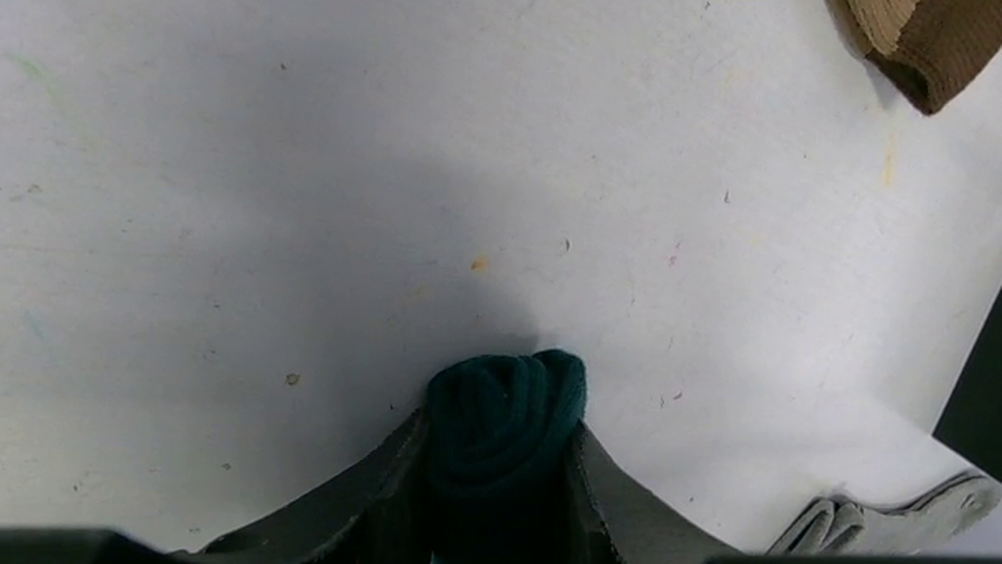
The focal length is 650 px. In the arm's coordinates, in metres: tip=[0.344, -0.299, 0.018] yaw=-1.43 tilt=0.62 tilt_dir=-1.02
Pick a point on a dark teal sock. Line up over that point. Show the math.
Dark teal sock: pixel (505, 398)
Going straight down, the gripper lands at: (499, 425)
Gap right in the picture ≈ 0.000 m
Gap up in the picture ≈ 0.010 m
Picture right, in the arm's axes = (cos(yaw), sin(yaw)) = (cos(-1.43), sin(-1.43)) = (0.140, -0.990)
Picture up, in the arm's axes = (-sin(yaw), cos(yaw)) = (0.990, 0.140)
Move = gap right * picture right + gap up * picture up = 0.000 * (0.140, -0.990) + 0.010 * (0.990, 0.140) = (0.010, 0.001) m
New position = tip + move = (0.344, -0.299) + (0.010, 0.001) = (0.354, -0.298) m
Length of the move = sqrt(0.010^2 + 0.001^2) = 0.010 m
Lined up already (within 0.02 m)? 0.010 < 0.02, so yes
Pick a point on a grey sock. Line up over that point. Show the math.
Grey sock: pixel (890, 515)
Going straight down, the gripper lands at: (499, 425)
Gap right in the picture ≈ 0.288 m
Gap up in the picture ≈ -0.231 m
Picture right, in the arm's axes = (cos(yaw), sin(yaw)) = (cos(-1.43), sin(-1.43)) = (0.140, -0.990)
Picture up, in the arm's axes = (-sin(yaw), cos(yaw)) = (0.990, 0.140)
Move = gap right * picture right + gap up * picture up = 0.288 * (0.140, -0.990) + (-0.231) * (0.990, 0.140) = (-0.188, -0.317) m
New position = tip + move = (0.344, -0.299) + (-0.188, -0.317) = (0.156, -0.616) m
Length of the move = sqrt((-0.188)^2 + (-0.317)^2) = 0.369 m
Lined up already (within 0.02 m)? 0.369 >= 0.02, so no
